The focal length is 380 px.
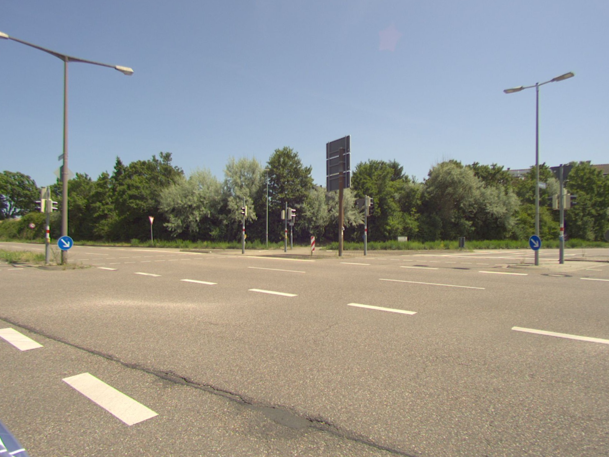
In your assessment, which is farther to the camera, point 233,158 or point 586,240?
point 586,240

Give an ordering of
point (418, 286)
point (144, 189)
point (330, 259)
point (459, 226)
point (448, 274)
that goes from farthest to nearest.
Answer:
point (459, 226) > point (144, 189) > point (330, 259) > point (448, 274) > point (418, 286)

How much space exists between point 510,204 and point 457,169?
24.3ft

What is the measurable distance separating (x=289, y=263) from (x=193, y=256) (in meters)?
7.38

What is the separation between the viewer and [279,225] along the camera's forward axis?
38.4 m

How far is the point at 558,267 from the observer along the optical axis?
14019 millimetres

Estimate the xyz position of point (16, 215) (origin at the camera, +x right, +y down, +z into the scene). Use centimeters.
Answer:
(-5867, -267, 7546)

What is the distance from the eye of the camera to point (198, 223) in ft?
129

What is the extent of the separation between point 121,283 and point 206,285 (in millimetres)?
2396

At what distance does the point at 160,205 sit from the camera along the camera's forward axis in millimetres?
41004

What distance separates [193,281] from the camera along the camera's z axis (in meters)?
10.8

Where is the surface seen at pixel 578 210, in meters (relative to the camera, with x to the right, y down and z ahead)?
(33.91, -2.17, 48.85)

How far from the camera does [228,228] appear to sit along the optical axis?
3798 cm

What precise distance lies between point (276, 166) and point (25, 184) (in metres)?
65.7

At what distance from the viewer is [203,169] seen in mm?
41140

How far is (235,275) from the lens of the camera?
1221 cm

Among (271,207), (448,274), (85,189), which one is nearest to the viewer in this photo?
(448,274)

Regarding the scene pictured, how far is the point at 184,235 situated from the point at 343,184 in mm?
23645

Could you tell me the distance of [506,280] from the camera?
11048 millimetres

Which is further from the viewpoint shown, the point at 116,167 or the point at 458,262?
the point at 116,167

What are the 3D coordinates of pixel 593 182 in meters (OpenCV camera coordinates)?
(37.31, -5.77, 50.98)

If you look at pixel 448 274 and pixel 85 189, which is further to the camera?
pixel 85 189

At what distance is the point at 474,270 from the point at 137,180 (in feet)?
126
